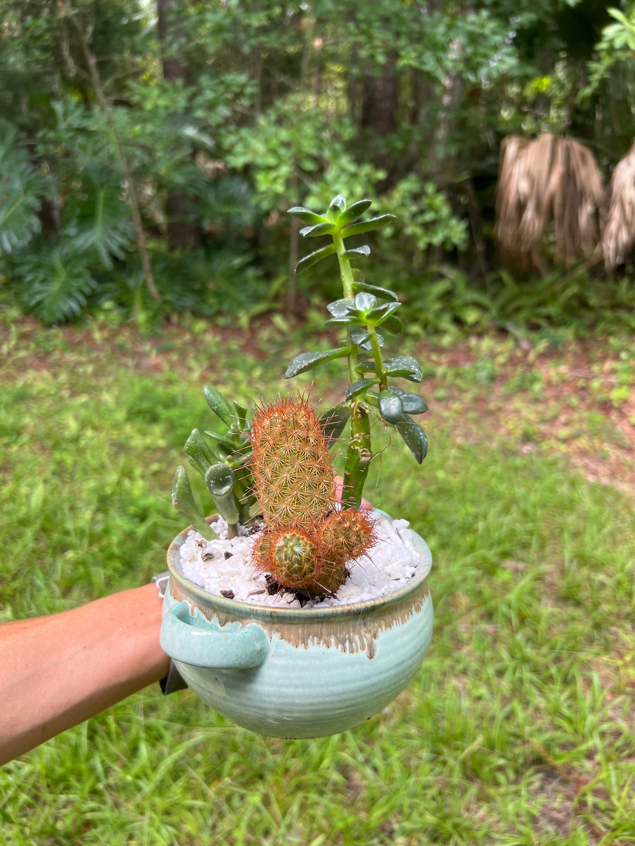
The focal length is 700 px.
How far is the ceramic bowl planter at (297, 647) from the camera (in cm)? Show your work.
Opposite edges: (160, 633), (432, 633)
Actual span ~ 10.5 cm
Span in pixels = 432 - 160 = 272 px
Distance = focal length * actual span / span in pixels = 700 * 10.5 / 272 = 27.0 cm
